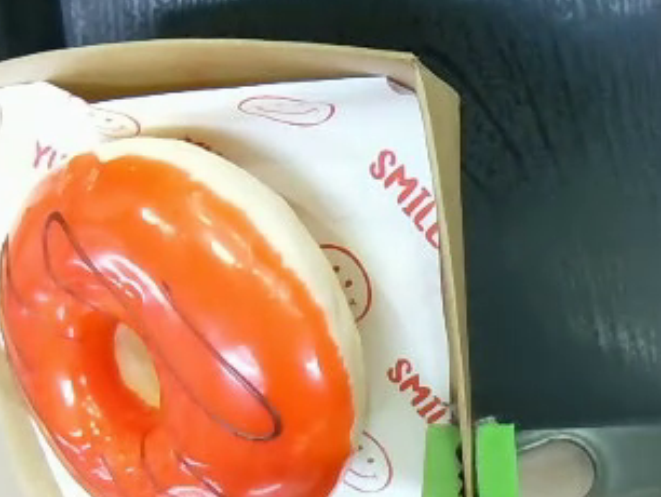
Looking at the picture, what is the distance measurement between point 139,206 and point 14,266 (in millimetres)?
40

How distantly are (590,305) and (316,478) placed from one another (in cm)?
13.9

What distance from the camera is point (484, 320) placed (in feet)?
0.843

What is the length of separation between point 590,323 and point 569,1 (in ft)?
0.350

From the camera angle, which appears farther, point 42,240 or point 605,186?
point 605,186

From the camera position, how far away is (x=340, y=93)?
137 mm

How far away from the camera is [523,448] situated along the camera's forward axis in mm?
273

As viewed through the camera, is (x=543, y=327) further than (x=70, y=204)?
Yes

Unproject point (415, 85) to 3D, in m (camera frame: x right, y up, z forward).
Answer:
(0.014, 0.028, 0.132)

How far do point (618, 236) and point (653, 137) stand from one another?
34 mm

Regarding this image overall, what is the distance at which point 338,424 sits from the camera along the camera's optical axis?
0.462 feet

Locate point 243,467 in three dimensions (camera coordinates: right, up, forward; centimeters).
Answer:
(-1.7, -4.1, 14.4)

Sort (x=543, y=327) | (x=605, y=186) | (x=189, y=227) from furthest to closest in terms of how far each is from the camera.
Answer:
(x=543, y=327) → (x=605, y=186) → (x=189, y=227)

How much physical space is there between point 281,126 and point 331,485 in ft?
0.226

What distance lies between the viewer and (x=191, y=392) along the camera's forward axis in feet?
0.466

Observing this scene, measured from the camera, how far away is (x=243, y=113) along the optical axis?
5.63 inches

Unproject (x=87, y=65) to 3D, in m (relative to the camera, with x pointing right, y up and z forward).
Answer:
(-0.051, 0.037, 0.156)

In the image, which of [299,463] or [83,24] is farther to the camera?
[83,24]

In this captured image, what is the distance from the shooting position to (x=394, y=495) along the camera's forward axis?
16.6 cm

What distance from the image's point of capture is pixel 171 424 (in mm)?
150

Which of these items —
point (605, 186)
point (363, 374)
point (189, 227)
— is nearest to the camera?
point (189, 227)

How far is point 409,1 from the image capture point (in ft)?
0.726
